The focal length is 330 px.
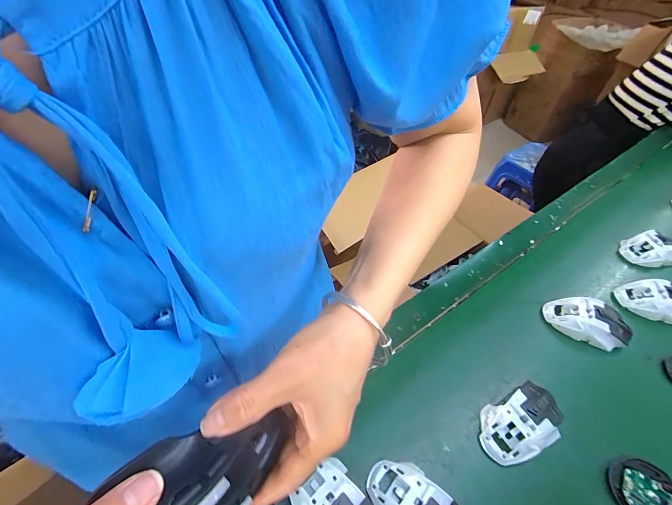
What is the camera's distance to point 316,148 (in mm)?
147

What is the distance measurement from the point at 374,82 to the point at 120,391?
0.182 meters

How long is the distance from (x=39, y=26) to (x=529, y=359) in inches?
22.20

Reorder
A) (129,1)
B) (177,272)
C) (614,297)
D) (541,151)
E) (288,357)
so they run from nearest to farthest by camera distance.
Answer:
(129,1) → (177,272) → (288,357) → (614,297) → (541,151)

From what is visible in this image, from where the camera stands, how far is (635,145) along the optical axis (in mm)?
896

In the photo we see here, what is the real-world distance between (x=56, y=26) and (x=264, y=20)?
6.4cm

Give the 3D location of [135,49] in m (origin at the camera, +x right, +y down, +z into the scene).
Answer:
(-0.067, -0.068, 0.110)

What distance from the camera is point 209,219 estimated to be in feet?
0.455

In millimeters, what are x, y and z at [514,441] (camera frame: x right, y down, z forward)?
(206, 219, 380)

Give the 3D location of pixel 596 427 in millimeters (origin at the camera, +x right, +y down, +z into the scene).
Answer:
(329, 221, 415)

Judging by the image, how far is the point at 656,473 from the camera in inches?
14.78

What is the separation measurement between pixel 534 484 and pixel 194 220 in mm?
466

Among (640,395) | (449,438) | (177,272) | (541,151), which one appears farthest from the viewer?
(541,151)

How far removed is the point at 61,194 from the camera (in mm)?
119

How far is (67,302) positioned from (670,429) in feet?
2.101

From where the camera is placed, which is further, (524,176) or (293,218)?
(524,176)

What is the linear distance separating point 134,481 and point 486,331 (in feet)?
1.514

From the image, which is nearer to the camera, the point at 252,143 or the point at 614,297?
the point at 252,143

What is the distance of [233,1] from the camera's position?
0.115 metres

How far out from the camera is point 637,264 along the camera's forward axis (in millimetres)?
588

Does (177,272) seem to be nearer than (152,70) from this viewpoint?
No

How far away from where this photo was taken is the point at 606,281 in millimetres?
574

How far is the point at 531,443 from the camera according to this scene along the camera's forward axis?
1.224ft
